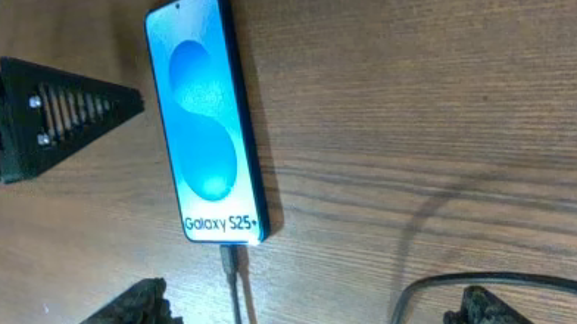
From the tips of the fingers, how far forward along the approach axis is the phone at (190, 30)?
The phone at (190, 30) is 23 cm ahead.

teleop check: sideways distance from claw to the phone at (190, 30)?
That's 8 cm to the left.

